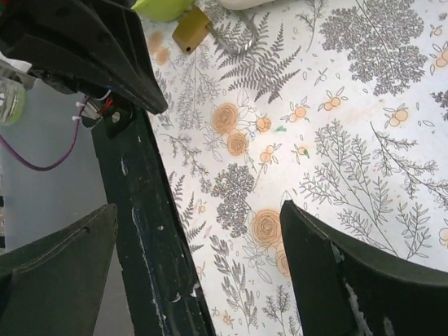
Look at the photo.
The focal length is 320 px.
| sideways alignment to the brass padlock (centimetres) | left: 1.5 |
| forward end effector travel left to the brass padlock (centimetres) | 36.5 |
